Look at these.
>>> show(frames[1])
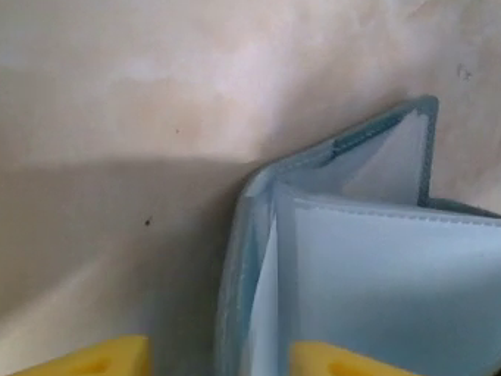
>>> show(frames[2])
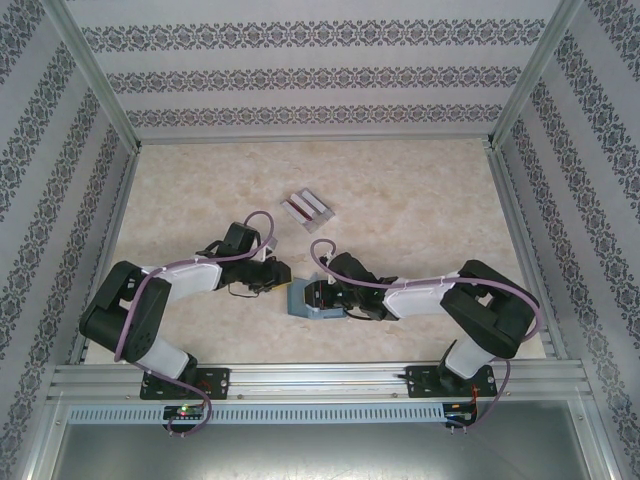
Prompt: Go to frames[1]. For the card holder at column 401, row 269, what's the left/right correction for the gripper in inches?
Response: Right by 1.7 inches.

